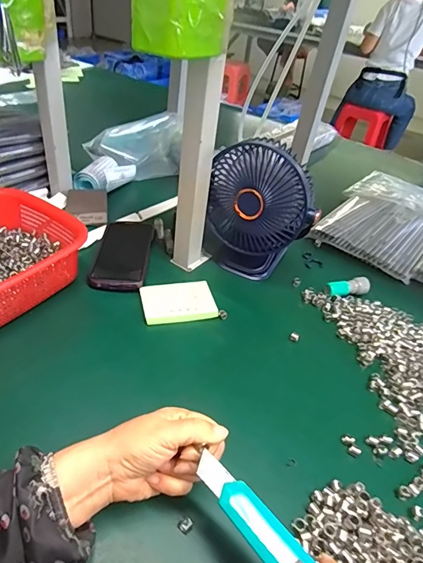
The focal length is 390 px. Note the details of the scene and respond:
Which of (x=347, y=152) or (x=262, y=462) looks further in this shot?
(x=347, y=152)

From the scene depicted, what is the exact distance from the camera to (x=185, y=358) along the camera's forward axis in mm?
468

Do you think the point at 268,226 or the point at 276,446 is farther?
the point at 268,226

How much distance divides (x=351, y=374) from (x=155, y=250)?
0.331m

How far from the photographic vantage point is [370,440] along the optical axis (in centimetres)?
39.9

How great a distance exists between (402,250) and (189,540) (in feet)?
1.904

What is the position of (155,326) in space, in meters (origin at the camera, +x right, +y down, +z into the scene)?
(-0.072, 0.058, 0.493)

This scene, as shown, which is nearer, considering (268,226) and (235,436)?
(235,436)

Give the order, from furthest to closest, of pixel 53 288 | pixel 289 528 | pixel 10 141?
pixel 10 141 → pixel 53 288 → pixel 289 528

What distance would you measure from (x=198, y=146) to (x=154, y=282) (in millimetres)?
189

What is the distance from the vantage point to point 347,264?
2.200ft

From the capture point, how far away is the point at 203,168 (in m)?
0.512

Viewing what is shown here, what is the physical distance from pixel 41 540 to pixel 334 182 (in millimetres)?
1172

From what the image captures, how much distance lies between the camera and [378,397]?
1.486 ft

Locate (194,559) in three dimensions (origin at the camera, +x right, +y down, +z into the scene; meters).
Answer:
(-0.013, 0.219, 0.291)

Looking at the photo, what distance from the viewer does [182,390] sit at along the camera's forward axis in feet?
1.429

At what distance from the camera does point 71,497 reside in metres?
0.266

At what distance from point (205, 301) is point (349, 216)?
39.2cm

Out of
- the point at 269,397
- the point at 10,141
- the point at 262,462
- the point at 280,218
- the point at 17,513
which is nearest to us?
the point at 17,513

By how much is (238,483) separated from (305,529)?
0.096 meters

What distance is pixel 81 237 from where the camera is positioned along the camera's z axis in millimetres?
500

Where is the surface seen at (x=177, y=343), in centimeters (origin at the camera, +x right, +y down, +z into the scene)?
(-4.3, 7.7, 48.1)

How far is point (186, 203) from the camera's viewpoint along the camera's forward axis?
536 mm
